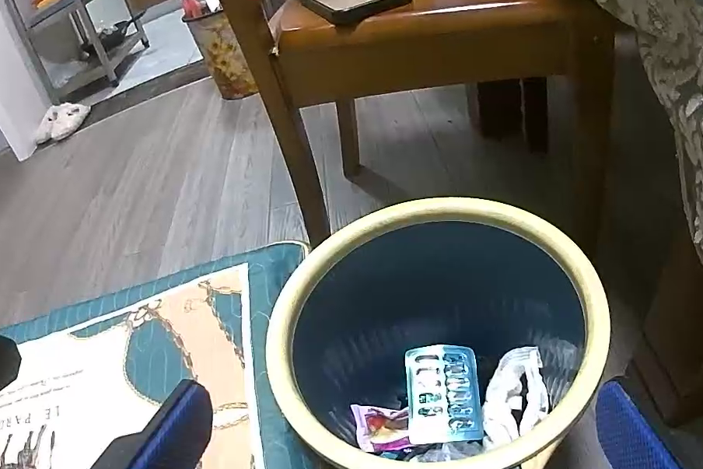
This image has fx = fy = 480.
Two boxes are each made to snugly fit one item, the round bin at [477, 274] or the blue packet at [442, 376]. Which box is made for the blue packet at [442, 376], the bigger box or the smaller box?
the smaller box

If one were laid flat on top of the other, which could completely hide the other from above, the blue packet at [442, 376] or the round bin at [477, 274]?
the round bin

